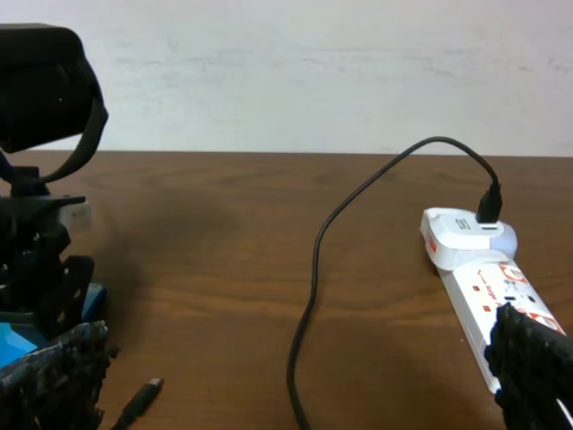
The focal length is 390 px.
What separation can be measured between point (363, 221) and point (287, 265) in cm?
11.6

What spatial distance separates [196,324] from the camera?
0.315m

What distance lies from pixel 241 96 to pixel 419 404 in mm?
458

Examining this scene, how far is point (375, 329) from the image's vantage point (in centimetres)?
30.8

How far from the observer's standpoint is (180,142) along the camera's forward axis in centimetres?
61.2

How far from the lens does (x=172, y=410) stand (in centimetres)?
25.3

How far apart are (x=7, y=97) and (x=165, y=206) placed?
0.942 ft

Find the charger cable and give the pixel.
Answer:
[313,287]

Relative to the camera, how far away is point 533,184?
20.05 inches

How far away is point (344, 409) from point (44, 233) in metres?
0.224

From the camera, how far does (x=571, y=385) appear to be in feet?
0.224

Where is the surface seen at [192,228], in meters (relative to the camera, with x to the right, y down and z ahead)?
(-0.105, 0.015, 0.433)

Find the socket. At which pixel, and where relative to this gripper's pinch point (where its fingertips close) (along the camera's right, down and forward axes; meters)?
(493,281), offset (0.163, 0.017, 0.207)

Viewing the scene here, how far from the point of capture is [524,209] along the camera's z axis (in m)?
0.456

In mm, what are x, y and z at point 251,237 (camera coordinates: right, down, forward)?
(-38, 24, 417)

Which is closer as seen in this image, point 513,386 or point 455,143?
point 513,386

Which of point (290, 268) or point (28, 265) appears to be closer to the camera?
point (28, 265)

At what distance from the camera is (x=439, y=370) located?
27.4 centimetres

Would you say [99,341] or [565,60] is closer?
[99,341]
